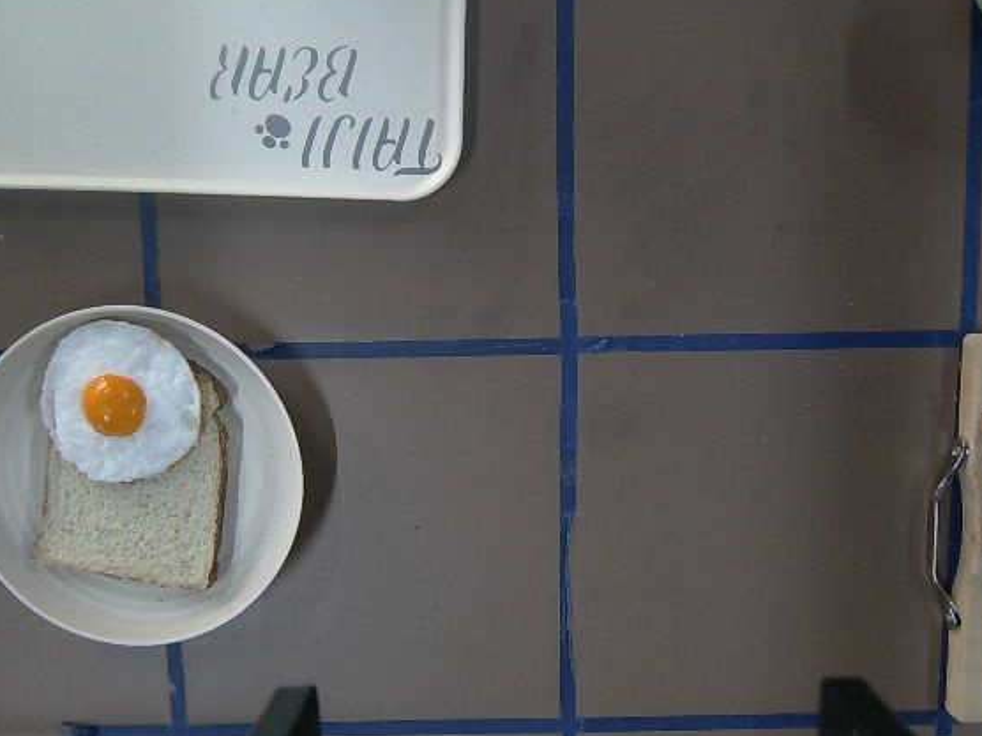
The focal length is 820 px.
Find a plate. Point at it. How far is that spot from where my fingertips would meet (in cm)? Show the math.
Where the fingertips would meet: pixel (563, 699), depth ≈ 16.0 cm
Plate: pixel (2, 447), depth ≈ 47.9 cm
Forward = object depth - fingertip depth = 47.9 - 16.0 = 31.9 cm
Right of the fingertips ≈ -30.4 cm
Down from the fingertips ≈ -3.2 cm
Distance = sqrt(forward^2 + right^2 + down^2) = sqrt(31.9^2 + (-30.4)^2 + (-3.2)^2) = 44.2 cm
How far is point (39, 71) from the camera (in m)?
0.47
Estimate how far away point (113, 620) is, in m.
0.49
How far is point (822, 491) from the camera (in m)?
0.50
